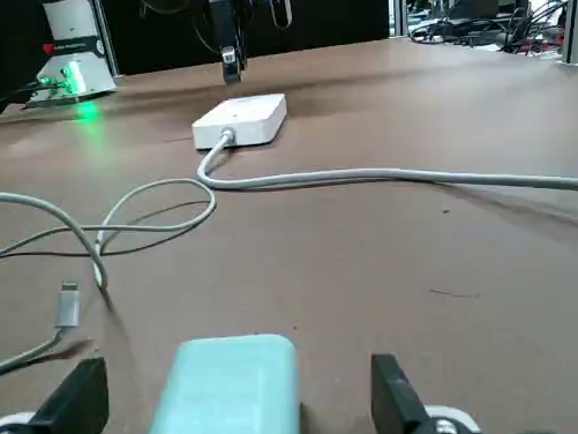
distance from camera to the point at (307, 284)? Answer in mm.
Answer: 222
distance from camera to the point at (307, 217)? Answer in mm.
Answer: 293
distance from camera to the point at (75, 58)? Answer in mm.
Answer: 1085
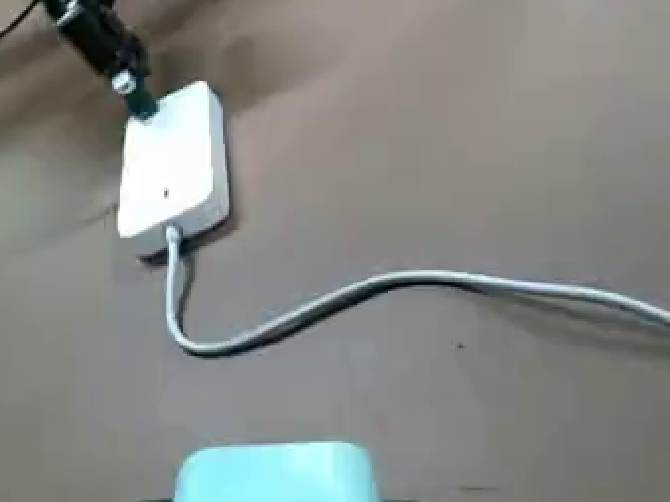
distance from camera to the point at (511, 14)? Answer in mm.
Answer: 620
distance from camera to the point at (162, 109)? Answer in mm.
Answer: 704
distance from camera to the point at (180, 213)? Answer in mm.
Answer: 585
